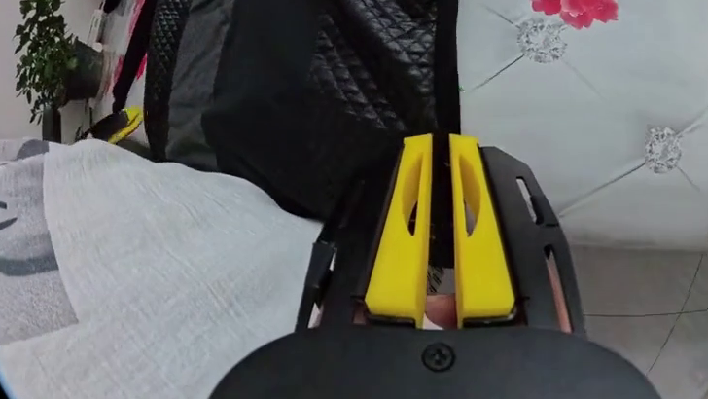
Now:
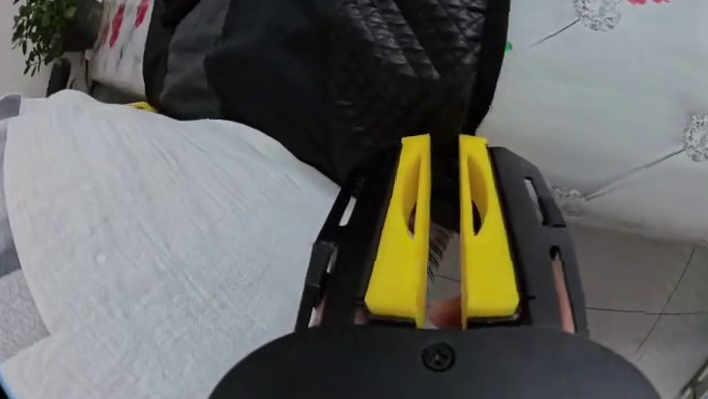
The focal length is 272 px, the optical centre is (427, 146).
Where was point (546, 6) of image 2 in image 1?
[490, 46]
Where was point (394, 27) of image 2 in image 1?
[361, 83]
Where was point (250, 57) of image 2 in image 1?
[239, 116]
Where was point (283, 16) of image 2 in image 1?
[264, 77]
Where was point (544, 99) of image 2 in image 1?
[495, 136]
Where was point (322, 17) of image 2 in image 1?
[296, 77]
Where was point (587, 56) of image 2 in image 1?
[534, 90]
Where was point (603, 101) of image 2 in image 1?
[553, 130]
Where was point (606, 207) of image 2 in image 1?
[570, 228]
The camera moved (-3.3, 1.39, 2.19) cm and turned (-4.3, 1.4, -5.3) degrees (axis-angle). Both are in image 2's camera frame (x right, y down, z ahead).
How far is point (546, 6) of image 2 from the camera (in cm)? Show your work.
Match in image 1: (490, 46)
Lens distortion: too large to triangulate
Depth by eye ≈ 16.5 cm
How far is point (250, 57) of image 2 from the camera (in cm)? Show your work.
Match in image 1: (239, 116)
Lens distortion: too large to triangulate
Depth by eye ≈ 21.3 cm
